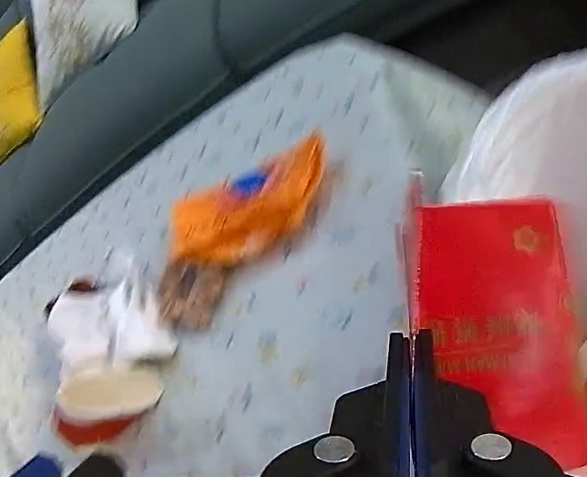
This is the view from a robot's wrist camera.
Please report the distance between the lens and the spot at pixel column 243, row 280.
37.3 cm

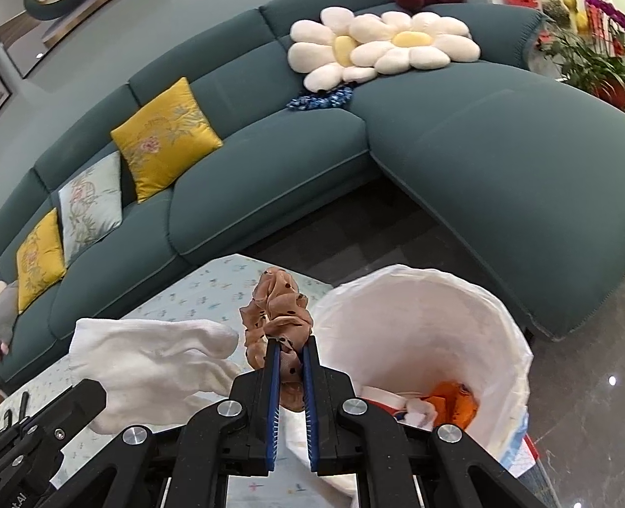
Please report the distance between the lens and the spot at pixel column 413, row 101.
77.5 cm

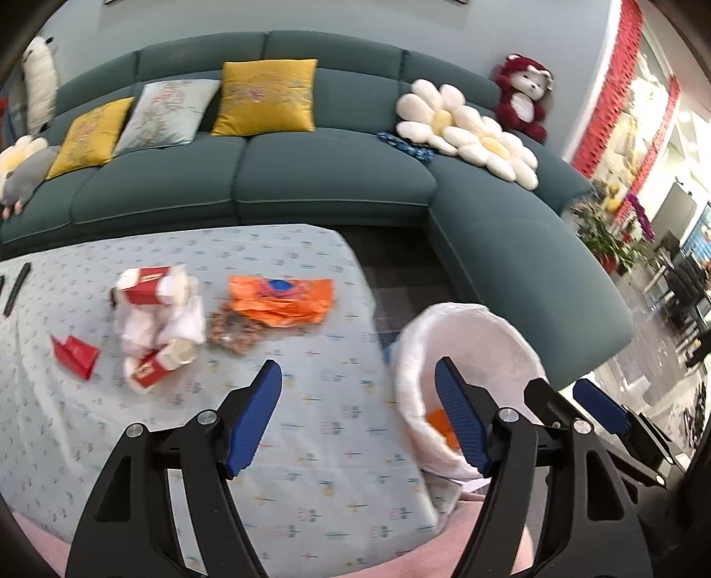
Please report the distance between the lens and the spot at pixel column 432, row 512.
22.5 cm

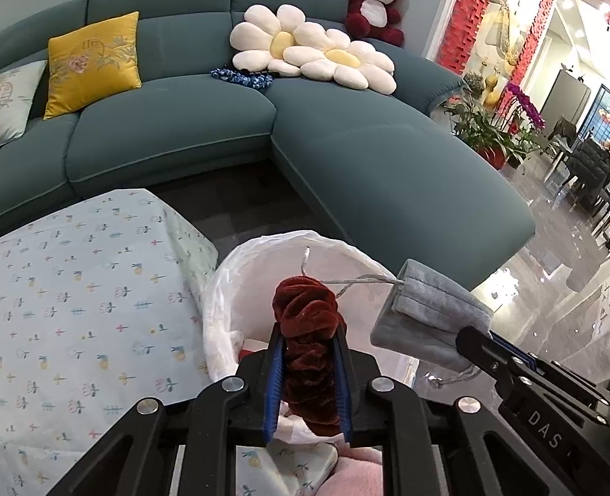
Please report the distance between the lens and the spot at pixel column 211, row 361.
25.0 cm

